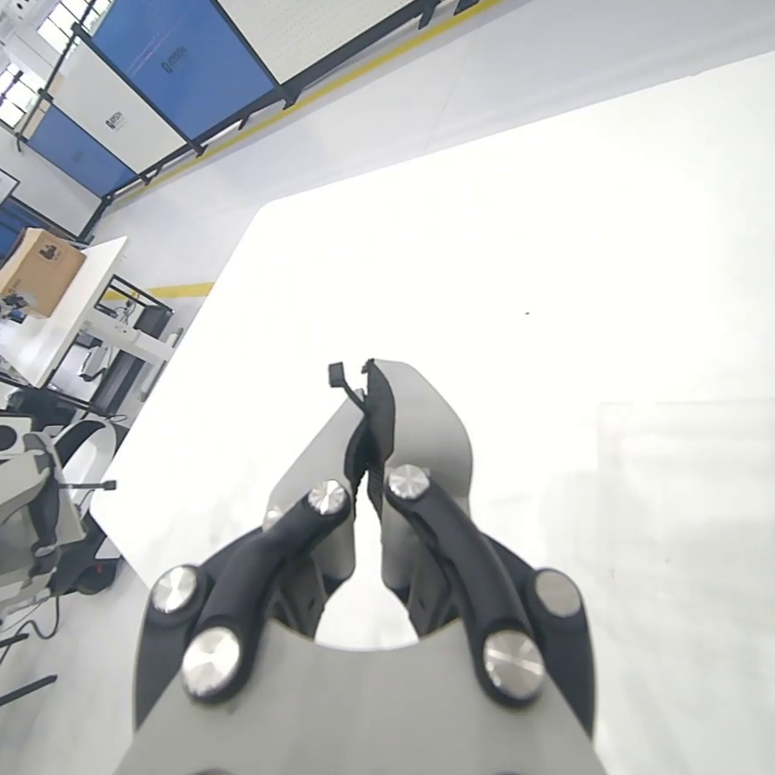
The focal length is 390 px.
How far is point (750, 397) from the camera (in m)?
0.213
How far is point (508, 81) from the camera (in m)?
1.545
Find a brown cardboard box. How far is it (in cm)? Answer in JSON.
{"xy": [43, 263], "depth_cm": 170.2}
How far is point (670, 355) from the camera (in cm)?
24.3
